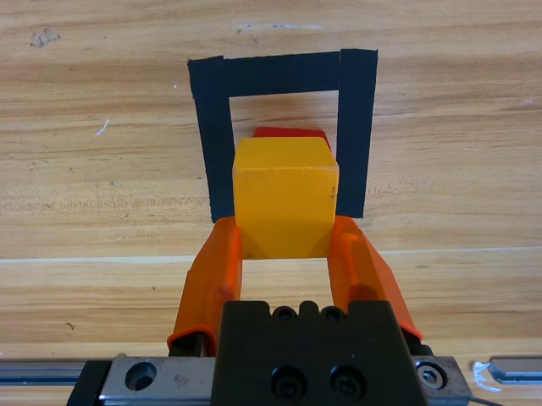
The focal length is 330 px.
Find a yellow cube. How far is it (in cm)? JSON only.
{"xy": [284, 199], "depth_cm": 12.8}
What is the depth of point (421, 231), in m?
0.226
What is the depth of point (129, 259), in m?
0.246
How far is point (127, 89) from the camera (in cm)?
18.9
